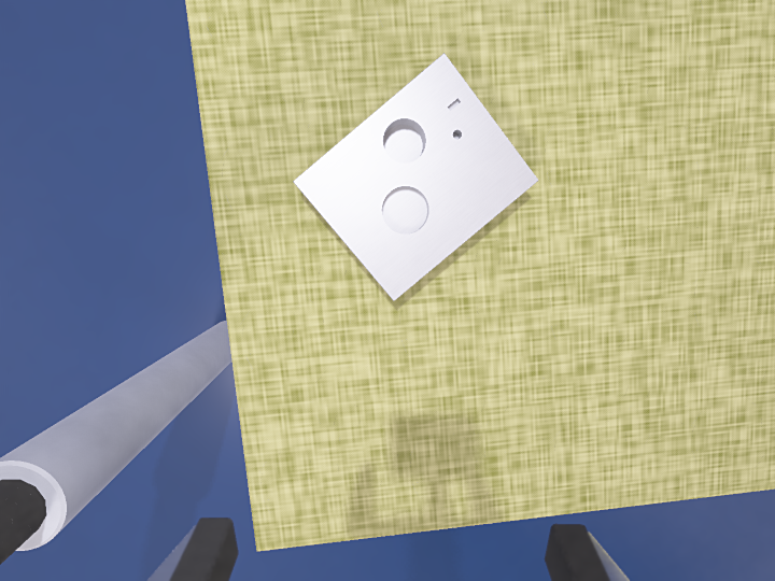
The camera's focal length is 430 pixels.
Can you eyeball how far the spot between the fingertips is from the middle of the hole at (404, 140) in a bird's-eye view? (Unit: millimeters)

145 mm.

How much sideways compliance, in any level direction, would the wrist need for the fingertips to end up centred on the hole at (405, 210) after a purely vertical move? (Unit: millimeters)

91 mm.

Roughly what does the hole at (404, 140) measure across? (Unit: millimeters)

36 mm.

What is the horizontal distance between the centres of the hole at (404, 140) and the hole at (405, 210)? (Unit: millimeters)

57 mm.

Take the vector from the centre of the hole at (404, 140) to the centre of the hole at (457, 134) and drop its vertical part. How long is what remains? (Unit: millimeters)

45 mm.

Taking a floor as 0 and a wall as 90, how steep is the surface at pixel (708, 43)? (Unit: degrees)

0 degrees.

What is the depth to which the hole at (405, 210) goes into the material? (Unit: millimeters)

10 mm.

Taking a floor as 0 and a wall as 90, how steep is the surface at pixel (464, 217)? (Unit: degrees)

0 degrees.

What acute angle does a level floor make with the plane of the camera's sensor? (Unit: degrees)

8 degrees.

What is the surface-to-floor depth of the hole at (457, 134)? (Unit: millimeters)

13 mm.

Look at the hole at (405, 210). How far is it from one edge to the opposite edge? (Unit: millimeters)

40 mm.

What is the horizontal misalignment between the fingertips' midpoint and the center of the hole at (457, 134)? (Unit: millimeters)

166 mm.

